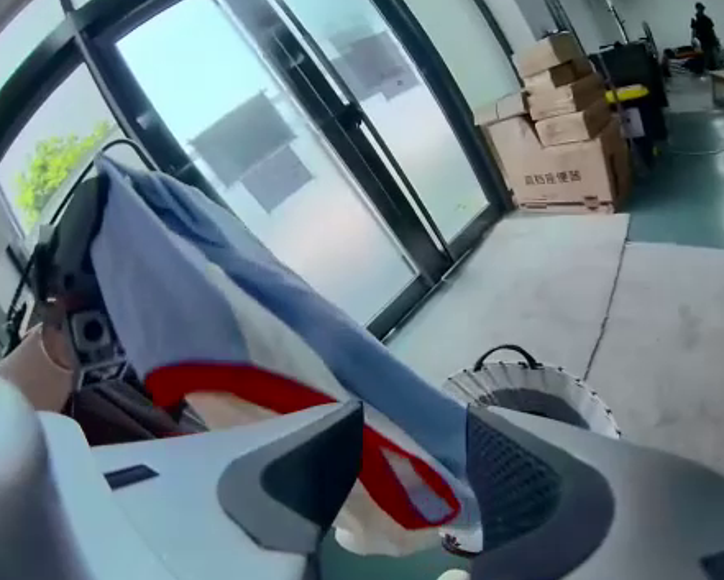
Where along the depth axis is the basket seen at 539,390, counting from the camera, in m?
Roughly 0.458 m
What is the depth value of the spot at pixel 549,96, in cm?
Roughly 84.0 cm
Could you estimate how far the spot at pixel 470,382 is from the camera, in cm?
Roughly 53.3 cm
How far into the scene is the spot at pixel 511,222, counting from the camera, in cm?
Roughly 154.3 cm
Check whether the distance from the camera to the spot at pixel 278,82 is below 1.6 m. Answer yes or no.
Yes
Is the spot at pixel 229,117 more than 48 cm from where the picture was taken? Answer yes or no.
Yes
